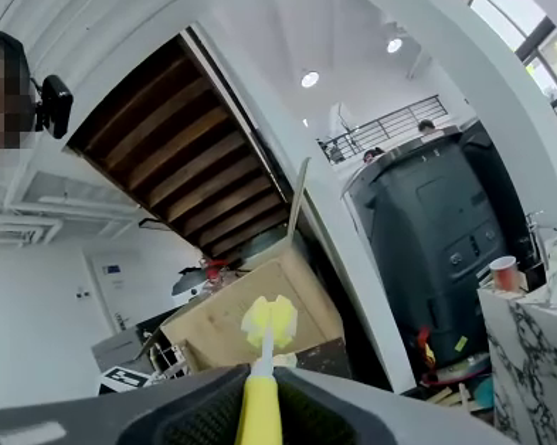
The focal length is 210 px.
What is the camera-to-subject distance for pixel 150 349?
0.787 metres

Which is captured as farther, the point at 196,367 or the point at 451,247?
the point at 451,247

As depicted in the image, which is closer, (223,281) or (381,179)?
(381,179)

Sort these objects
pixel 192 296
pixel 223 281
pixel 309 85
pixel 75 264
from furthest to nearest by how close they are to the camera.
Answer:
pixel 309 85 → pixel 75 264 → pixel 192 296 → pixel 223 281

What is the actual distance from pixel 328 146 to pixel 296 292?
235.19 inches

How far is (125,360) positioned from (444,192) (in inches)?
65.36

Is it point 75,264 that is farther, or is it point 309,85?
point 309,85

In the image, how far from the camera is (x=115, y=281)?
2.375 metres

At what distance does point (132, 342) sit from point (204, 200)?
158.1 cm

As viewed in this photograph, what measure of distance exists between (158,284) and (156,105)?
2692 millimetres

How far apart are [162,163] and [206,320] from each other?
5.327 ft

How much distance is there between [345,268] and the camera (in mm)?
756

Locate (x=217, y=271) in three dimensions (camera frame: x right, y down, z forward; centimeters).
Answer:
(-32.1, 25.2, 106.9)

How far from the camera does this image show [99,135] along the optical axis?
1.366m

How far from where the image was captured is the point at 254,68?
91.0cm

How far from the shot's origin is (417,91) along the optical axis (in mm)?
5404

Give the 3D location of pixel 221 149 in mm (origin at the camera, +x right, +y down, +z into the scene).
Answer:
(-493, -659, 1859)

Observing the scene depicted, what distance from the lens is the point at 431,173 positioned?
2.518ft

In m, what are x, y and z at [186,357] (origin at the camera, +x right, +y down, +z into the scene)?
(-0.298, 0.430, 0.560)

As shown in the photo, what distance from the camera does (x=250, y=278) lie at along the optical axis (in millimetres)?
558

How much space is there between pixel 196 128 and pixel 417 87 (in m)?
6.829

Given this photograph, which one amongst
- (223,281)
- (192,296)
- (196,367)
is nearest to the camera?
(196,367)

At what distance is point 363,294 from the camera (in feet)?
2.384
